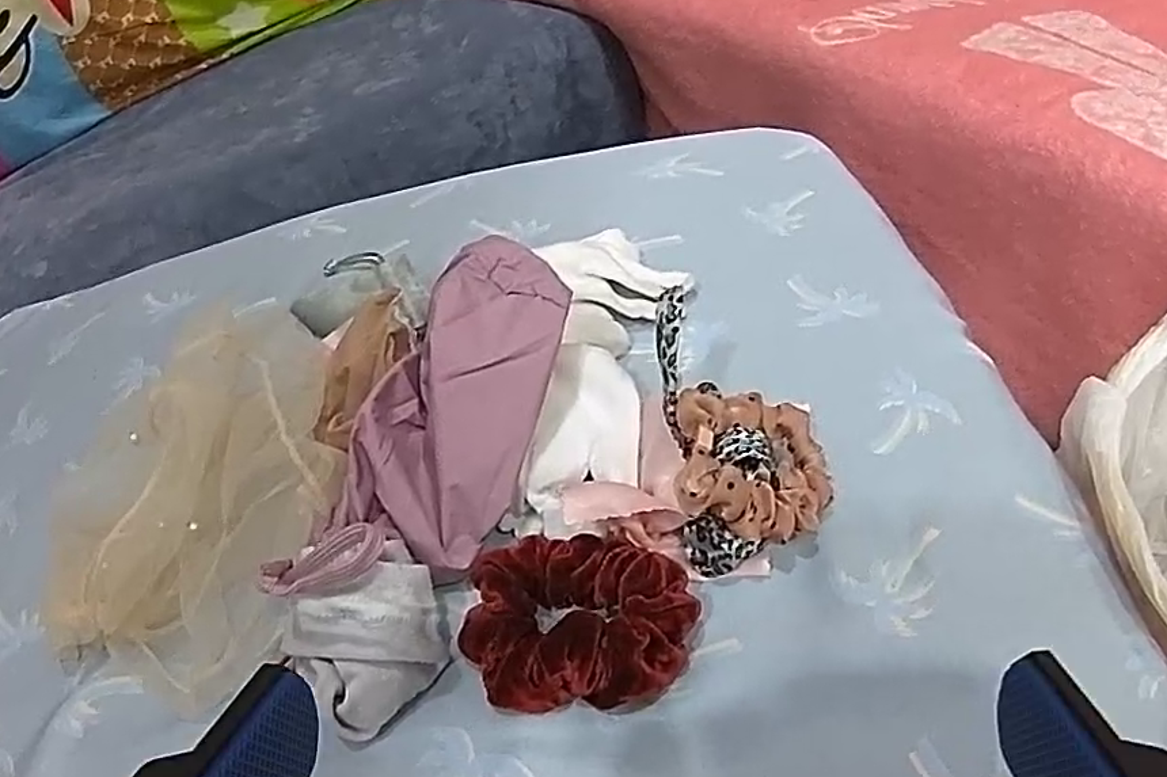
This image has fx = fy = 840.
How long is it, the dark red scrunchie (cm)? A rough figure will do. Use a full sentence.
Based on the photo, the length of the dark red scrunchie is estimated at 9 cm.
How far off is the dark red scrunchie at pixel (614, 648) from the pink blanket at pixel (1103, 128) (cm)? A rough figure will do. Use a full sentence.
The Euclidean distance from the pink blanket at pixel (1103, 128) to the dark red scrunchie at pixel (614, 648) measures 43 cm.
